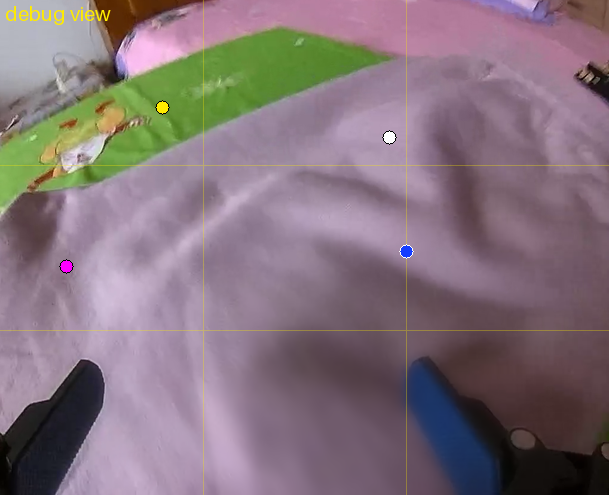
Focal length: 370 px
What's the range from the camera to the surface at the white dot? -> Close to 20.5 centimeters.
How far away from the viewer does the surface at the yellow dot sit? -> 33.9 centimeters from the camera.
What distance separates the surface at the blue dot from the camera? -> 16.2 centimeters from the camera.
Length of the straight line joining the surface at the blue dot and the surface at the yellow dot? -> That's roughly 29.6 centimeters.
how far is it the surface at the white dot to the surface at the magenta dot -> roughly 19.7 centimeters
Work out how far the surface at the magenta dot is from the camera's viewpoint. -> I'd estimate 17.1 centimeters.
